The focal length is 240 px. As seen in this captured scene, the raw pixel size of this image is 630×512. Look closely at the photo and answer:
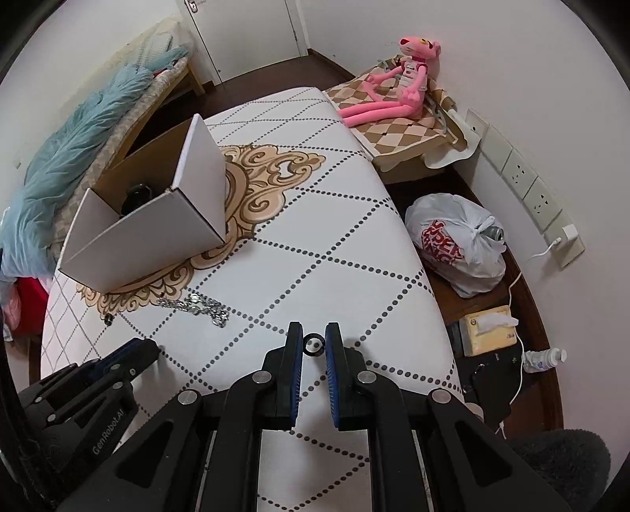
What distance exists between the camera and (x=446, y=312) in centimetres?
53.3

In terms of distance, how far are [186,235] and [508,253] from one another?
68.5 centimetres

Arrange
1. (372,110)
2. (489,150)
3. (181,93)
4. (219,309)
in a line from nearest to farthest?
(219,309)
(489,150)
(372,110)
(181,93)

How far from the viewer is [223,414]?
56 mm

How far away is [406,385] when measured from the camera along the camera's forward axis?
12.1cm

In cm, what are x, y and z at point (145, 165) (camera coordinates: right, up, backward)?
(-18.8, 11.5, -20.7)

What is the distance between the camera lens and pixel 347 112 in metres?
0.602

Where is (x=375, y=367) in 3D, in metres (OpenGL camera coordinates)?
(0.036, -0.058, -0.130)

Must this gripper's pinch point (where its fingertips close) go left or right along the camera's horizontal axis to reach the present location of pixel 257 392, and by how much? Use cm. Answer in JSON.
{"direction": "left", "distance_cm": 1.9}

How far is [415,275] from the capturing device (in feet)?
0.491

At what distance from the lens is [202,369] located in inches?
5.82

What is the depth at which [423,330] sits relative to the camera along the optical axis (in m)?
0.134

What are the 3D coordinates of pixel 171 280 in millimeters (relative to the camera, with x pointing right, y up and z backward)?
(-125, -11, -187)

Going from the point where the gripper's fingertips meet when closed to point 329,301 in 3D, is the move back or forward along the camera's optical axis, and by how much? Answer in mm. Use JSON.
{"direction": "forward", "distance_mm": 25}

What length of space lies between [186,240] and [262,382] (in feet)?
0.467

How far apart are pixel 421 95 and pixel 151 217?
642mm

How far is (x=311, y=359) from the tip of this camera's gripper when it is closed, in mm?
22

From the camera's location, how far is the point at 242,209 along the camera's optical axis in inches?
8.01

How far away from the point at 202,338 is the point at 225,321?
0.91 inches

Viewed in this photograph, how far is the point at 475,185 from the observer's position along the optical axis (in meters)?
0.554

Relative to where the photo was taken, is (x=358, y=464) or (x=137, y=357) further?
(x=137, y=357)

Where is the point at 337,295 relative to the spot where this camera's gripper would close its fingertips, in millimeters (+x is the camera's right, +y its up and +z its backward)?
(14, 19, -25)

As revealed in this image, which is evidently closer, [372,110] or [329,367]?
[329,367]

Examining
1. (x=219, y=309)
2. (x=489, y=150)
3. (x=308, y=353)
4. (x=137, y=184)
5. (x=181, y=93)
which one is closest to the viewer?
(x=308, y=353)

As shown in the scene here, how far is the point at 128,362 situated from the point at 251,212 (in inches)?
6.10

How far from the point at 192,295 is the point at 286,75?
1.960 metres

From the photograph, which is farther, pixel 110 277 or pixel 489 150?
pixel 489 150
